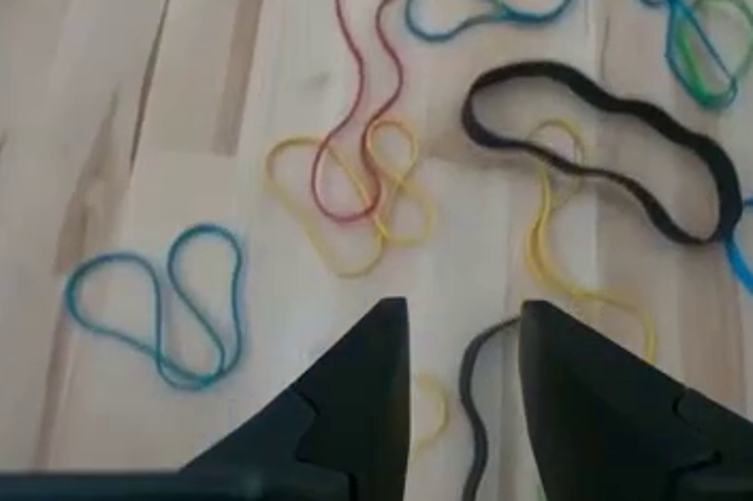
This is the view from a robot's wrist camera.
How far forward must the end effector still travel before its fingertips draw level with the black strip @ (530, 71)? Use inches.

Roughly 10.3 in.

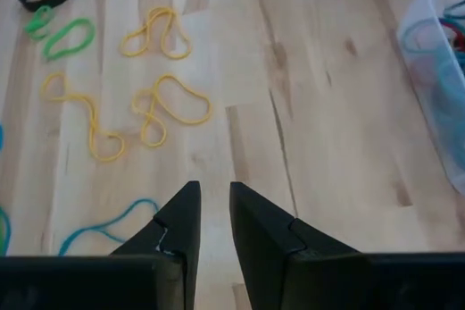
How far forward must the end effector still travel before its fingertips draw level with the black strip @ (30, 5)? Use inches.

Roughly 13.0 in.

